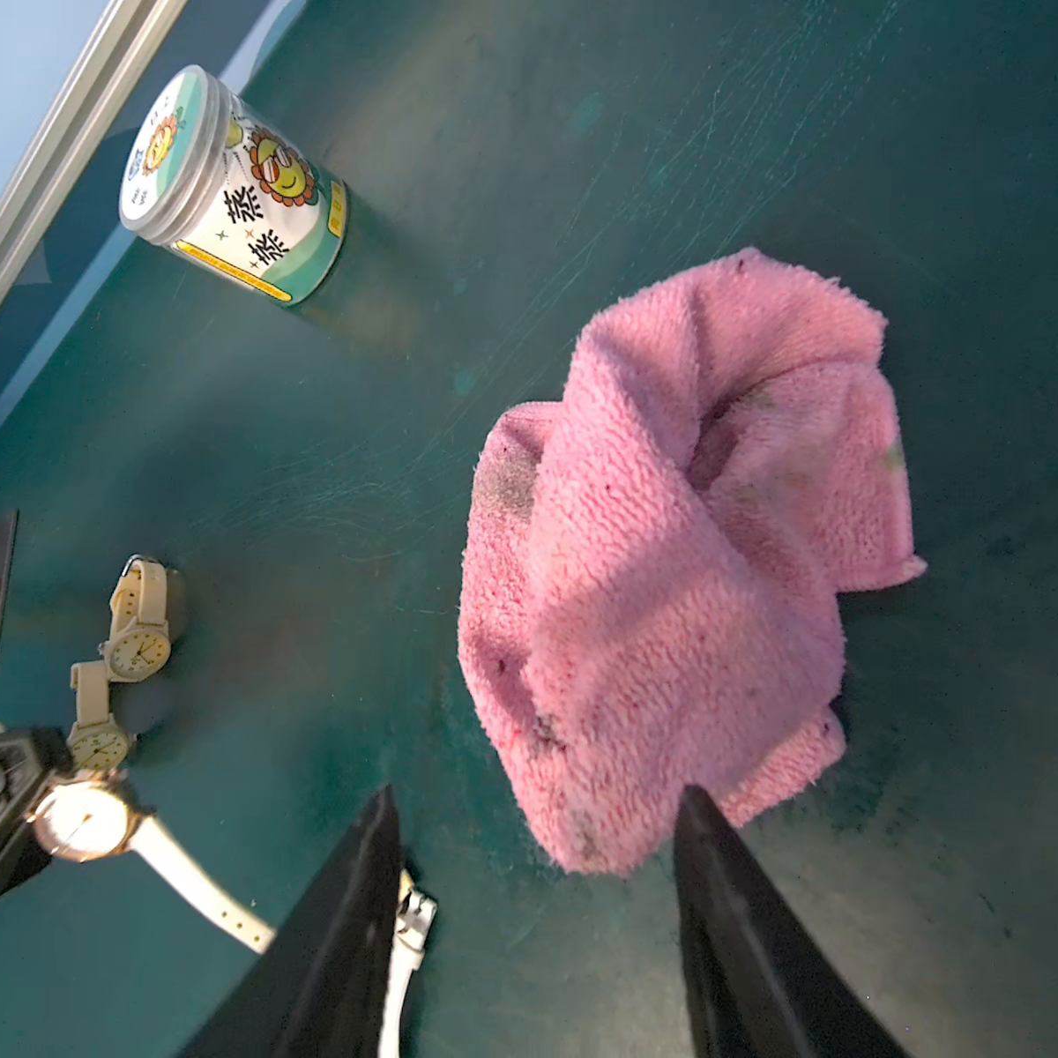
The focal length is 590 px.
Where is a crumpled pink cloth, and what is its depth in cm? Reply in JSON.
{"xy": [675, 569], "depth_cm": 11.7}
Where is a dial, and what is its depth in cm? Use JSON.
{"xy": [79, 821], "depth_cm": 19.2}
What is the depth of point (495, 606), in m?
0.18
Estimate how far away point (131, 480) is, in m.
0.45
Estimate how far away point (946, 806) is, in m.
0.14
